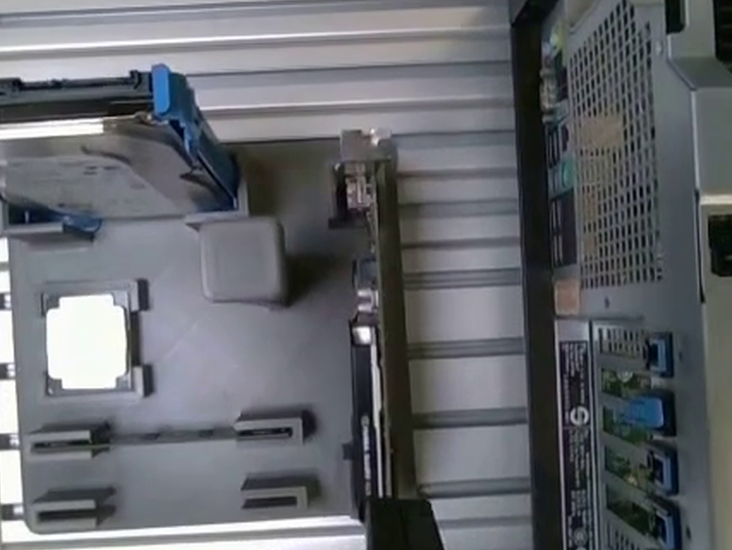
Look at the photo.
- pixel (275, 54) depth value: 0.391 metres
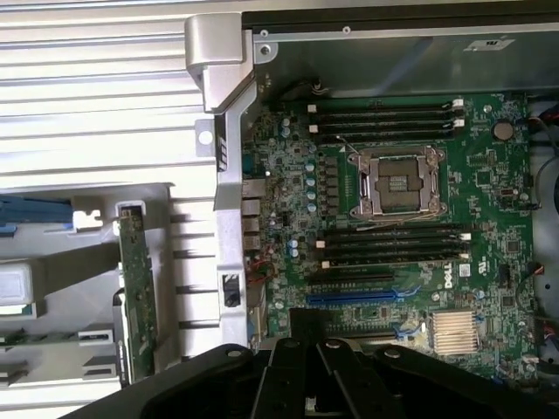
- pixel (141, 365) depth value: 0.317 metres
